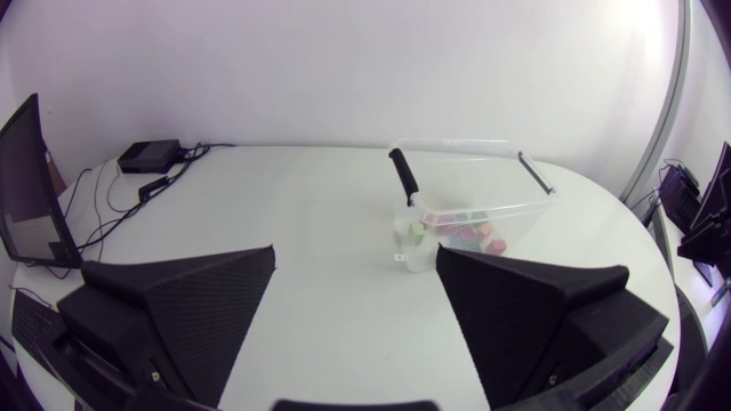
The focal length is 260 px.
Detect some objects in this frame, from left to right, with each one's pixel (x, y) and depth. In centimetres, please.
black power adapter: [155, 156], 61.0 cm
clear plastic bin: [484, 196], 53.8 cm

